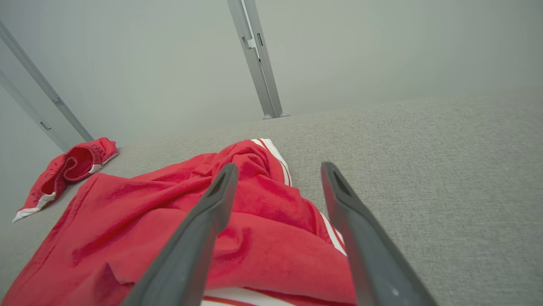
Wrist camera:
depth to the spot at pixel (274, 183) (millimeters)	196
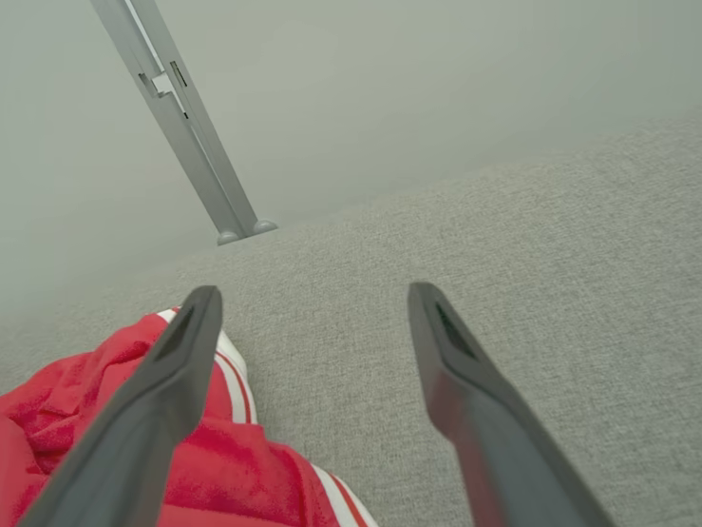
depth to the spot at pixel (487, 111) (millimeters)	656
